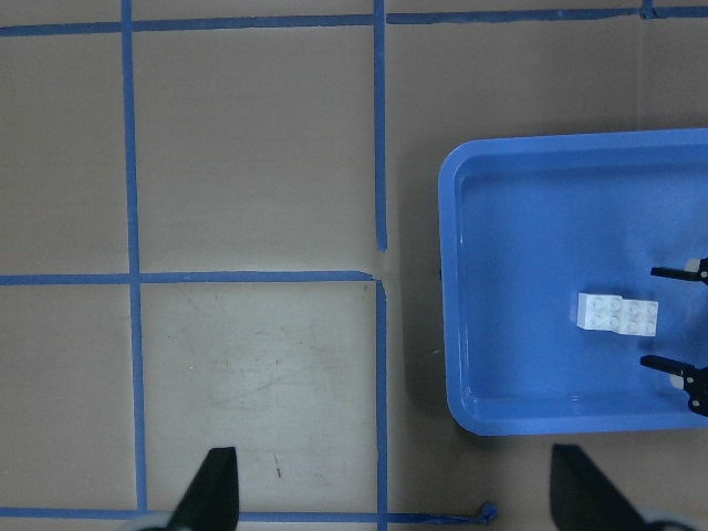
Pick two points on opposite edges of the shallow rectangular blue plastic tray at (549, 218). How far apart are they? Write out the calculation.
Real size: about 26.3 cm
Edge pixels: (572, 135), (583, 430)
Size in pixels = sqrt((583 - 572)^2 + (430 - 135)^2) = 295 px
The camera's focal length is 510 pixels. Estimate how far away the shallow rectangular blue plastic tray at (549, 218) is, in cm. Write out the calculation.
Depth = focal length * real size / size in pixels = 510 * 26.3 / 295 = 45.5 cm
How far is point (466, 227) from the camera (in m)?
0.485
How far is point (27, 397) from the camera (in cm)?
51.4
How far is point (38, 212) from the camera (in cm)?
50.3
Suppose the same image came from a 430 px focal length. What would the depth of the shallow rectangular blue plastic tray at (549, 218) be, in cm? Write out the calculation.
Depth = focal length * real size / size in pixels = 430 * 26.3 / 295 = 38.3 cm
